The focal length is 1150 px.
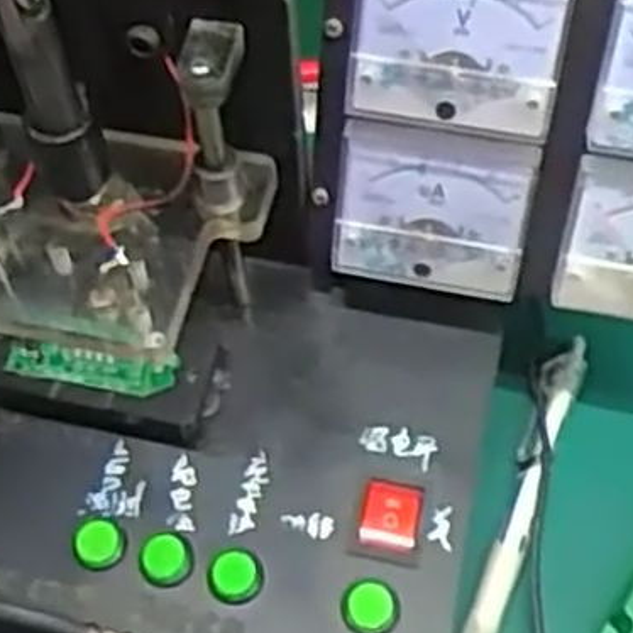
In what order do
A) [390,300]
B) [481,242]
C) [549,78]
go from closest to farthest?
[549,78]
[481,242]
[390,300]

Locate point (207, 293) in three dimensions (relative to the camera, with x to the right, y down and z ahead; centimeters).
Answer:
(-4.2, -0.9, 43.5)

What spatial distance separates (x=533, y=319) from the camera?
0.475m

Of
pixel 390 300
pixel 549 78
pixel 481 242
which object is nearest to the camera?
pixel 549 78

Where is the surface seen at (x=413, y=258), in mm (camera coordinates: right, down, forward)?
(33, -20, 397)

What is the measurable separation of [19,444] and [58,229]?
0.089 m

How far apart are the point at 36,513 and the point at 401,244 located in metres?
0.156

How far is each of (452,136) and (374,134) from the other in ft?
0.083

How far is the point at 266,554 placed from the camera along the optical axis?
0.391 meters

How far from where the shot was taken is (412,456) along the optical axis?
404 millimetres

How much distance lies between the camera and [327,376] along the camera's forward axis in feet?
1.376

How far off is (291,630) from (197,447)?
0.073 m

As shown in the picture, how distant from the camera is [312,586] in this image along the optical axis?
385 millimetres

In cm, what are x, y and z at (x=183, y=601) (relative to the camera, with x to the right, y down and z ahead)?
(-4.4, 9.4, 38.4)

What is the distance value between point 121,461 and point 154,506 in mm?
21

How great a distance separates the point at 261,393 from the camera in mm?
419

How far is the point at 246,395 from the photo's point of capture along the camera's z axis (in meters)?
0.420

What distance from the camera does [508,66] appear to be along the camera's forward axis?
0.352m

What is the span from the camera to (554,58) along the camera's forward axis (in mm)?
349

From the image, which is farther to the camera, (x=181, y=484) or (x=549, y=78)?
(x=181, y=484)

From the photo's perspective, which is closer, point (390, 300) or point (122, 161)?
point (122, 161)

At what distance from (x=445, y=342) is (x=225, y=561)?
114mm
